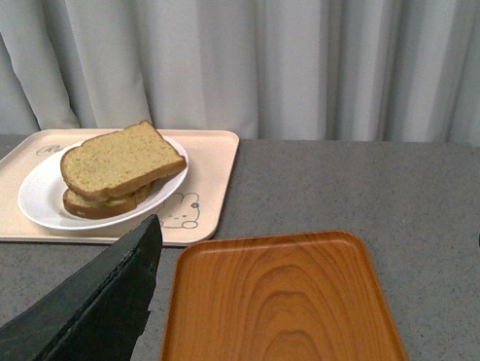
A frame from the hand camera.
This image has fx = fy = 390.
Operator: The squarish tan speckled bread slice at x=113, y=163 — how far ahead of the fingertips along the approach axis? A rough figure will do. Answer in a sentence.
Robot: Along where the gripper points, the separation between its tips and the squarish tan speckled bread slice at x=113, y=163 is 331 mm.
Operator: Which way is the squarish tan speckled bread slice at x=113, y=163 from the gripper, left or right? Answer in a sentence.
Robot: Compared with the jaws, the squarish tan speckled bread slice at x=113, y=163 is off to the left.
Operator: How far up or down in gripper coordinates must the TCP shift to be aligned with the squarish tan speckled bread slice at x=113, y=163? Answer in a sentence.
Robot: In the tool frame, the vertical correction needed to align with the squarish tan speckled bread slice at x=113, y=163 is 205 mm down.
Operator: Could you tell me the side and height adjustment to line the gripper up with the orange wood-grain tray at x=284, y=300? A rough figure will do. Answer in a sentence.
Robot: The horizontal and vertical correction to target the orange wood-grain tray at x=284, y=300 is 6 mm to the left and 277 mm down.
